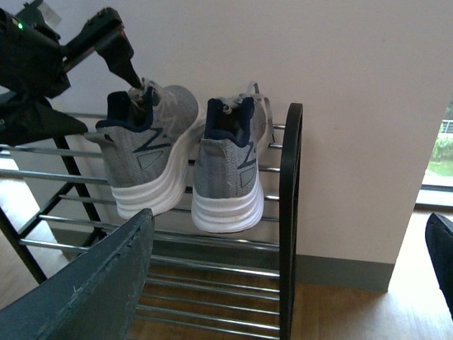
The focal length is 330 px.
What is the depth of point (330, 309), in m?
0.82
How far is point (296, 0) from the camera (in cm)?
47.6
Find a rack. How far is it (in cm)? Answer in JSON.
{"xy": [227, 285], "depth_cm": 86.4}
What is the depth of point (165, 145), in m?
0.37
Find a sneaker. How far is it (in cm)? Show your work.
Position in the image: (151, 131)
Endpoints: (130, 90), (177, 202)
Span in the image = sqrt((177 - 130)^2 + (202 - 90)^2) = 121 px
Actual span ≈ 14.0 cm
Depth = focal length * actual span / span in the image = 330 * 14.0 / 121 = 38.2 cm
